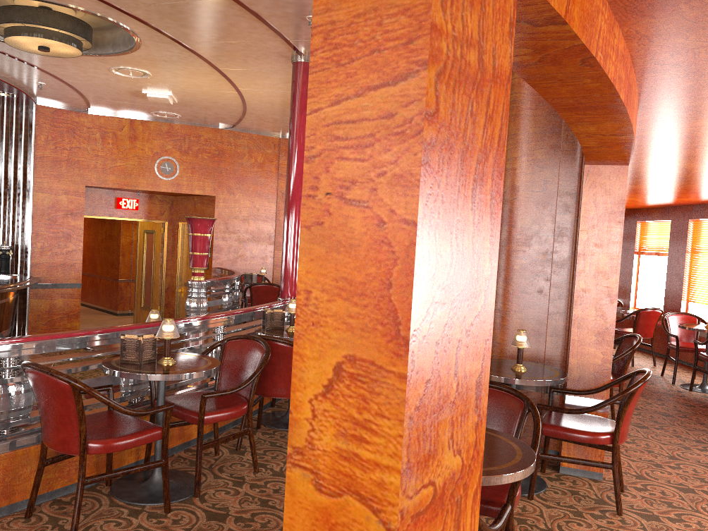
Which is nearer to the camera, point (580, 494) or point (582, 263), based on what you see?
point (580, 494)

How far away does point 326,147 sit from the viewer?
1.17 meters

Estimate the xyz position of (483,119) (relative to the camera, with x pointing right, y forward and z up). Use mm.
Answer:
(251, 1218, 284)

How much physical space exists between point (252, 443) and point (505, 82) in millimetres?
3081

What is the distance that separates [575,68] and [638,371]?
8.17 feet

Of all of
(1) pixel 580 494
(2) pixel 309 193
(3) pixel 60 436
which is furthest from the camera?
(1) pixel 580 494

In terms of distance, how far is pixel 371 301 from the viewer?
1107mm

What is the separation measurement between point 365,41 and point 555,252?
3.65 meters

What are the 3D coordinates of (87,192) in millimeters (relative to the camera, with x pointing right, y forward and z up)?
(-4343, 10216, 1184)

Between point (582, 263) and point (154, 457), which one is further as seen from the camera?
point (582, 263)

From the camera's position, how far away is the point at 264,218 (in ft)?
35.6

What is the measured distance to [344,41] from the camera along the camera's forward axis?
1.15 meters

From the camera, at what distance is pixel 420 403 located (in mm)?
1105

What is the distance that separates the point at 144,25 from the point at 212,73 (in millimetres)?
1548

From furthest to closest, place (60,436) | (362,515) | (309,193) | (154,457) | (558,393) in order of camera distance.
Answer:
1. (558,393)
2. (154,457)
3. (60,436)
4. (309,193)
5. (362,515)

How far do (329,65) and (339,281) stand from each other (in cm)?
40

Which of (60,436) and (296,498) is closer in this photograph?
(296,498)

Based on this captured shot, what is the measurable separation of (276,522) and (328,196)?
8.26 ft

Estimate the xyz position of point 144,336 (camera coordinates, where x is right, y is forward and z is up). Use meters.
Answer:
(-1.16, 3.45, -0.39)

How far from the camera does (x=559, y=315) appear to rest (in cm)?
447

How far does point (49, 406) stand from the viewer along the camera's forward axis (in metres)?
2.91

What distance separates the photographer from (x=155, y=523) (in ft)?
10.2

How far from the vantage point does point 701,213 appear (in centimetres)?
865
